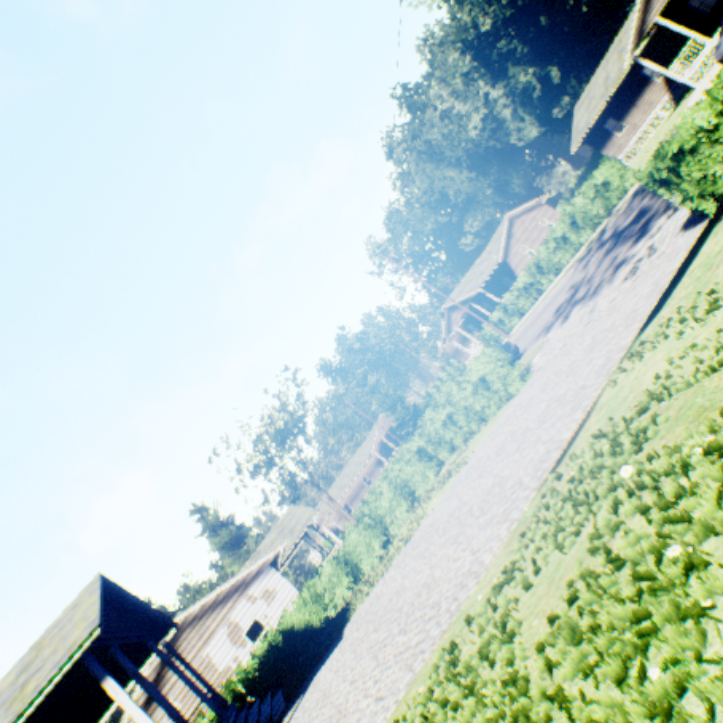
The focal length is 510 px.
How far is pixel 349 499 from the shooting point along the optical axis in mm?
77203

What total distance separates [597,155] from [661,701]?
72974 millimetres

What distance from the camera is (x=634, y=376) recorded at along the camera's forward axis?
26.7 ft

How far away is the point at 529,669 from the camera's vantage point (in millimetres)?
3726

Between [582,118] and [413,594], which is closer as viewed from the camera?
[413,594]

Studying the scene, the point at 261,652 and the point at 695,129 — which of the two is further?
the point at 261,652

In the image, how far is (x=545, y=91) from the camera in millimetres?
56281

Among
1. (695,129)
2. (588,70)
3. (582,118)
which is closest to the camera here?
(695,129)

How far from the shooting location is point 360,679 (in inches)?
370

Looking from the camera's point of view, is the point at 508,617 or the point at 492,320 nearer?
the point at 508,617

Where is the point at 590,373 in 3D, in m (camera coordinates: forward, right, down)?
(10.77, 4.62, 0.18)

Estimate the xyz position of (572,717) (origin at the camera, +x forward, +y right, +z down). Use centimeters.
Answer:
(286, 106, 178)

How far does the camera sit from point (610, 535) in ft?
12.9

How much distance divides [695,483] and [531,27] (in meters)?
60.6

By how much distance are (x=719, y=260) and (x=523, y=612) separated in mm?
7702

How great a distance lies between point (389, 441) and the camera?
81.9 metres

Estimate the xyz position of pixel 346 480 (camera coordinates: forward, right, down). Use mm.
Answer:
(79257, -2518, 17454)

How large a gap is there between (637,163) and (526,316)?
13278mm

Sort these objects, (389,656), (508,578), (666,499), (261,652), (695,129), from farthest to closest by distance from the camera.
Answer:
(261,652)
(695,129)
(389,656)
(508,578)
(666,499)

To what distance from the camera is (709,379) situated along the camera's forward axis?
4.35 m

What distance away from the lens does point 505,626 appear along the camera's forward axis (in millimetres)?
4459

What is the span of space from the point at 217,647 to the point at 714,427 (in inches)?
1065

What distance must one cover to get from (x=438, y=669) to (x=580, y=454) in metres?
3.10
